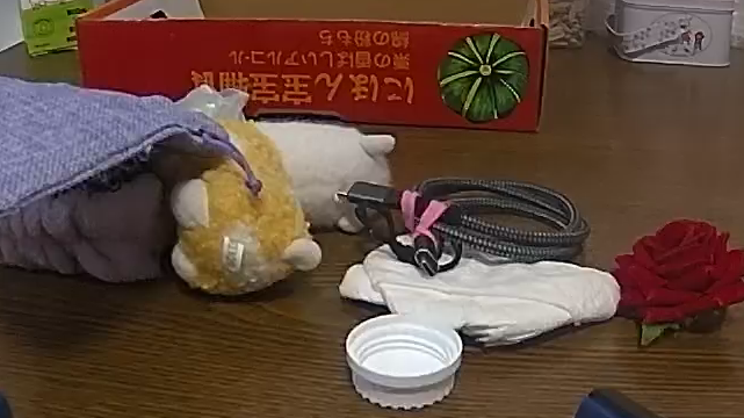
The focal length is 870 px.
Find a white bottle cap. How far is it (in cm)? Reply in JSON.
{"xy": [402, 364], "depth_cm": 29.3}
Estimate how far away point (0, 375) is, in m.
0.320
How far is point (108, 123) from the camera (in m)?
0.311
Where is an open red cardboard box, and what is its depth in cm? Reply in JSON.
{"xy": [312, 66], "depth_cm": 56.7}
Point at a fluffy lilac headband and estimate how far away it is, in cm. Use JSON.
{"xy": [79, 240], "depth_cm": 37.4}
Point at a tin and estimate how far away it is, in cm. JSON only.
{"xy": [670, 28], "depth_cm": 69.7}
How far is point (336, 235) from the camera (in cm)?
42.1
